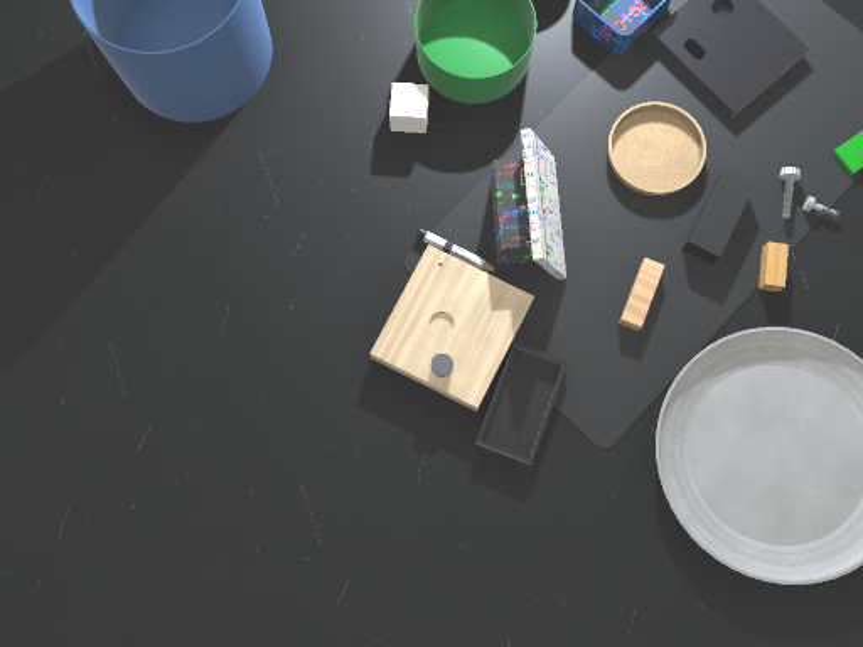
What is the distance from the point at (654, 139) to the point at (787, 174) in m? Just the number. 0.132
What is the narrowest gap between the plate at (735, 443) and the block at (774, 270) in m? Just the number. 0.040
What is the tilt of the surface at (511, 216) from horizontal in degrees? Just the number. 0
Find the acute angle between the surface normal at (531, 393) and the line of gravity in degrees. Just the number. 0
